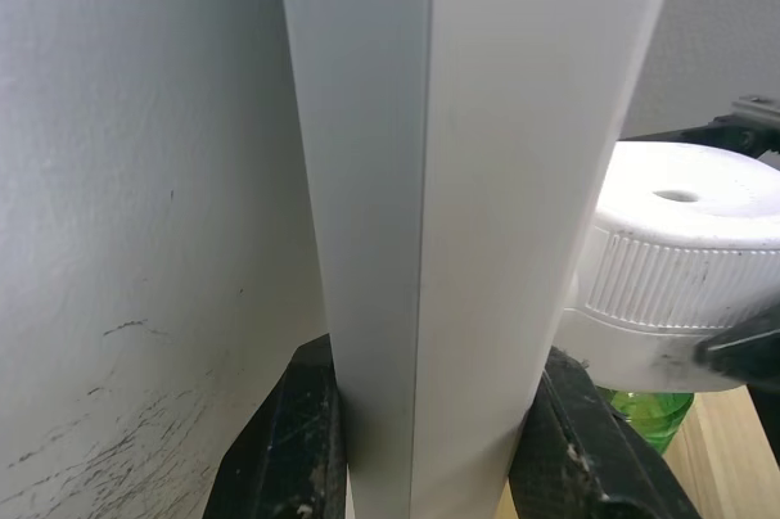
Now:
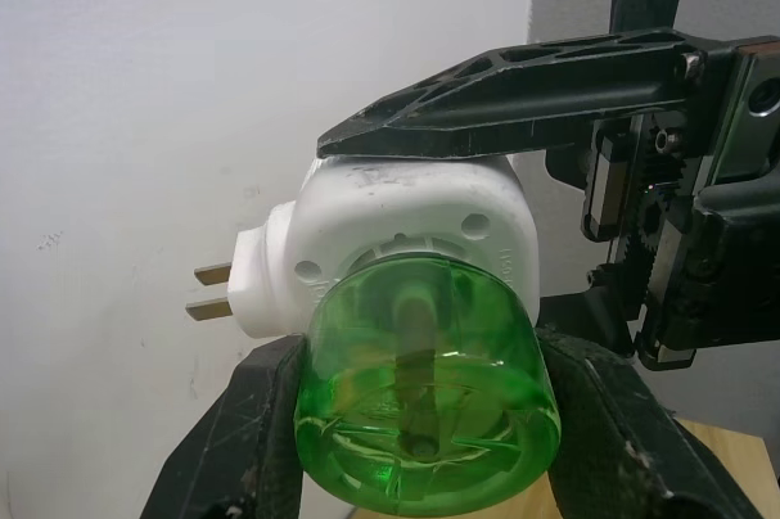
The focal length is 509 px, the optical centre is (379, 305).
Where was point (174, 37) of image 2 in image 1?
out of view
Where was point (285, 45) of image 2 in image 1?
out of view
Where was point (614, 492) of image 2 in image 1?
on the gripper
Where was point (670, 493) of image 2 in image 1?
on the gripper
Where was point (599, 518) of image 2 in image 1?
on the gripper
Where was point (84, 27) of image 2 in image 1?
out of view
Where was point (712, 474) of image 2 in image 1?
on the gripper
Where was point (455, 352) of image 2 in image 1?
out of view
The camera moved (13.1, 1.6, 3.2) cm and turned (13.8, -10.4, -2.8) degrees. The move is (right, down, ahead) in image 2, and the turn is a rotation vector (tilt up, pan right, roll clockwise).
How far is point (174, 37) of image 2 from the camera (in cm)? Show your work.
Same point in image 1: out of view, so can't triangulate
Depth ~ 25.4 cm
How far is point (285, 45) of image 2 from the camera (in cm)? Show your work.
Same point in image 1: out of view, so can't triangulate
Depth ~ 32.9 cm
